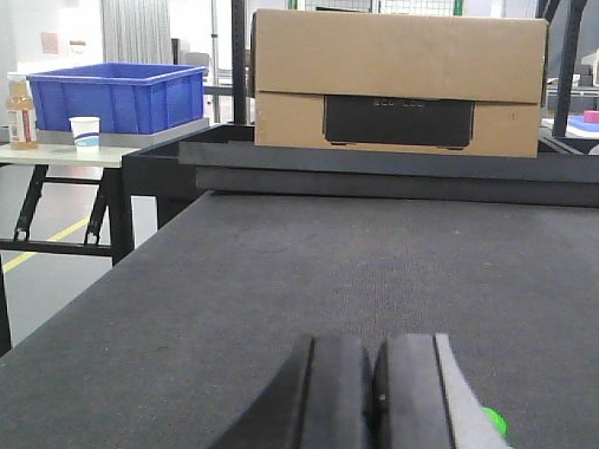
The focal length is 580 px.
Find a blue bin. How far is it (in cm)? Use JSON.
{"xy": [114, 95], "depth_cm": 145.5}
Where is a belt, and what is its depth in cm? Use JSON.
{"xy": [470, 271], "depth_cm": 65.4}
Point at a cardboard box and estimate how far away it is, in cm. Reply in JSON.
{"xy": [399, 82], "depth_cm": 91.4}
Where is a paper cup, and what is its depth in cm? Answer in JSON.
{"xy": [84, 130], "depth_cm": 138.0}
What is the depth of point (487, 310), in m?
0.56
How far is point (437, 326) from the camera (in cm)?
52.6
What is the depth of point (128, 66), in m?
1.80
